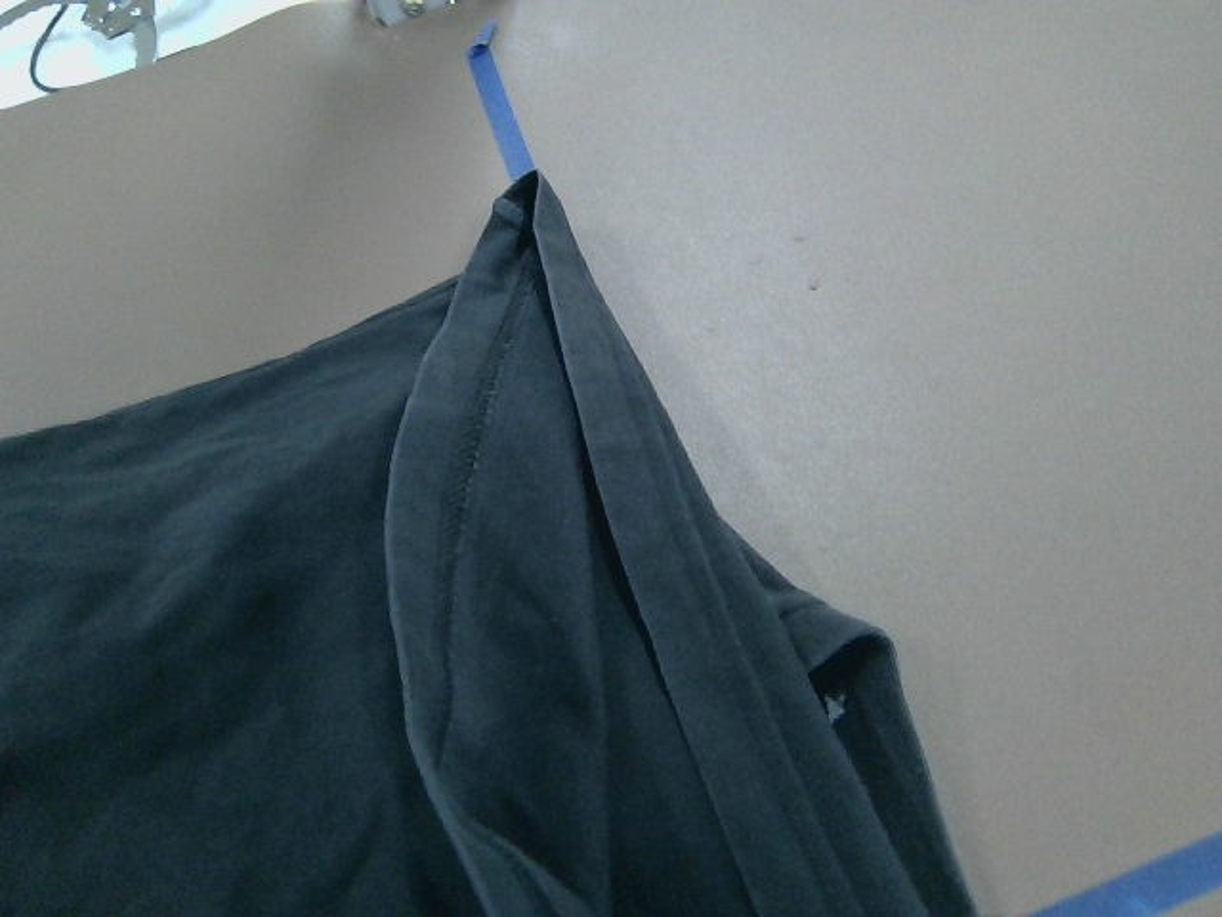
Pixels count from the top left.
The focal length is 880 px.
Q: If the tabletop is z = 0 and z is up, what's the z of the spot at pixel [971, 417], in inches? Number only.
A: 0.0
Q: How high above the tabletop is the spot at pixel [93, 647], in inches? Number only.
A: 0.7
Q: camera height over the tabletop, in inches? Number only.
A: 9.3
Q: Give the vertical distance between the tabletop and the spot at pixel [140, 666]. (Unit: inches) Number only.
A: 0.7
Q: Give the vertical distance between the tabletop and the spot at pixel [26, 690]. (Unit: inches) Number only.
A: 0.8
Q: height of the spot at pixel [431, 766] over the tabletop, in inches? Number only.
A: 0.8
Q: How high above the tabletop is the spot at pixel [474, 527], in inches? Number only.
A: 0.6
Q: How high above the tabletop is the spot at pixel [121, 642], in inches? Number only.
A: 0.8
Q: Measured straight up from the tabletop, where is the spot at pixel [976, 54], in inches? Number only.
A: 0.0
